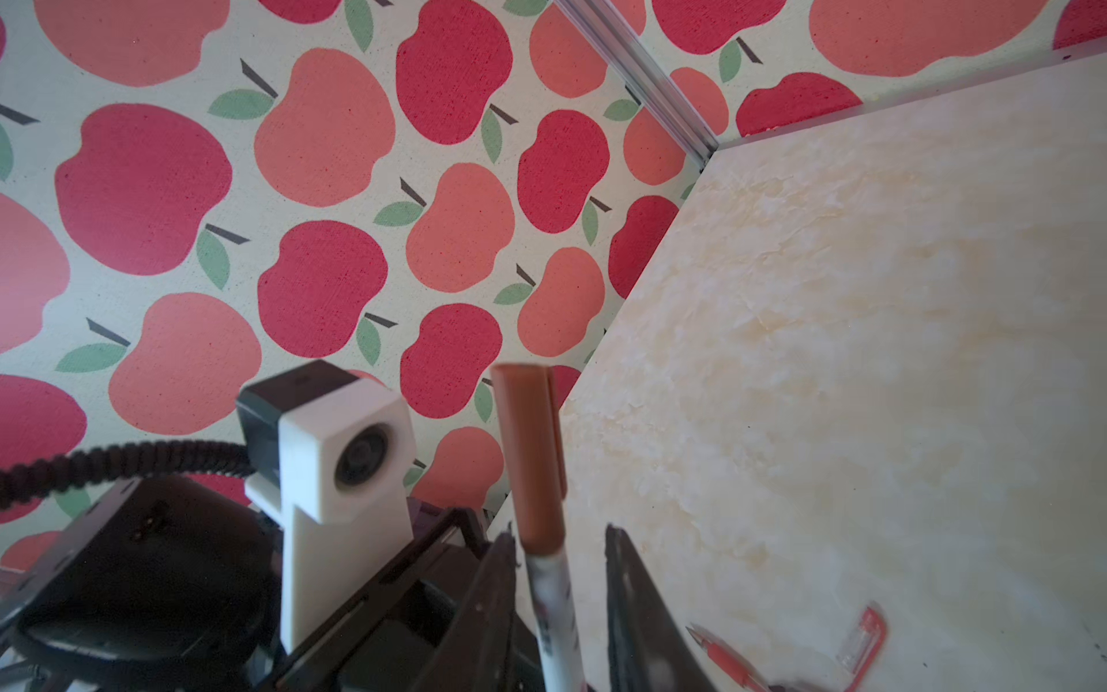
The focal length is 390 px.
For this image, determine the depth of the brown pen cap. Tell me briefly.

Somewhere near 0.080 metres.

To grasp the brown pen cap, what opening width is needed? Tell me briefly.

I'd estimate 0.012 metres.

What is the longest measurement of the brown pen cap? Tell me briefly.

It comes to about 0.042 metres.

